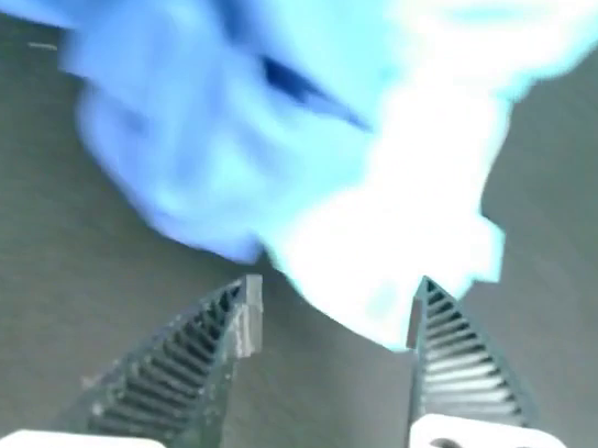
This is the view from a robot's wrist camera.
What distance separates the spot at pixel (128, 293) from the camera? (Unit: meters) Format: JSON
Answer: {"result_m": 0.220}
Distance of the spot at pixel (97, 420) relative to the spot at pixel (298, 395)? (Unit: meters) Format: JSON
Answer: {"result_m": 0.146}
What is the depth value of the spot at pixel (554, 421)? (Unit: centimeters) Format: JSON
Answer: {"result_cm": 20.6}
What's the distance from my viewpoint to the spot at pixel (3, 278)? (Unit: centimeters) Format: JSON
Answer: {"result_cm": 22.4}
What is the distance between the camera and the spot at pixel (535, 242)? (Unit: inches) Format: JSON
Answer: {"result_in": 7.8}
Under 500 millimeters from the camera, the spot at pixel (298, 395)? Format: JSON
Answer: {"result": true}
